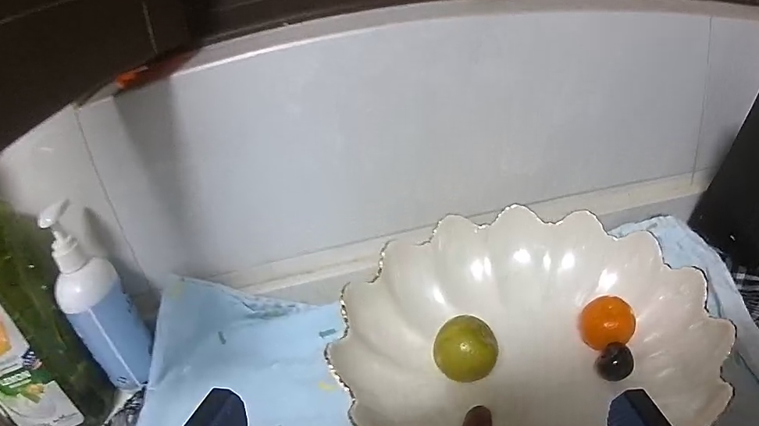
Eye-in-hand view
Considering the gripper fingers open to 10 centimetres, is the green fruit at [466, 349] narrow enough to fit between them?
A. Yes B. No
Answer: A
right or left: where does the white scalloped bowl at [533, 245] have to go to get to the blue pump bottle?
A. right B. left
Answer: B
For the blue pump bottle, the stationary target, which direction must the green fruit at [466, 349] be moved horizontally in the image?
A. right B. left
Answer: B
